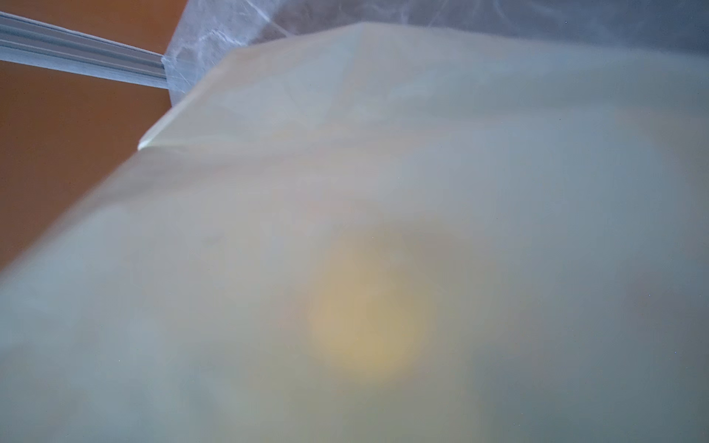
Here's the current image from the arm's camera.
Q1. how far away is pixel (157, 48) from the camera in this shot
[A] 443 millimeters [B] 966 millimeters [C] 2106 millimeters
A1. A

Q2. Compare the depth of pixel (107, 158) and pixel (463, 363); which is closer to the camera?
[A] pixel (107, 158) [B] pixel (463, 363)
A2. B

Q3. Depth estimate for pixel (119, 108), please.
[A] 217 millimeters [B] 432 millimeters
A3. B

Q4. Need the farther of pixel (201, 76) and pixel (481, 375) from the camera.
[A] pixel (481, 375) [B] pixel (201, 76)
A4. B

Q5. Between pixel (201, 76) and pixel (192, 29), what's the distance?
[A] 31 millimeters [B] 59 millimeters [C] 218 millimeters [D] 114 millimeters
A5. B

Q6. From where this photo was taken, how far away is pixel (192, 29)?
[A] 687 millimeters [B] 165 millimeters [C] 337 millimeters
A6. C

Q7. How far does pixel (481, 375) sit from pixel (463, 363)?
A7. 7 millimeters

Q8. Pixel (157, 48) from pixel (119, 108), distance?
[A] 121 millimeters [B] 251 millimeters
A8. A

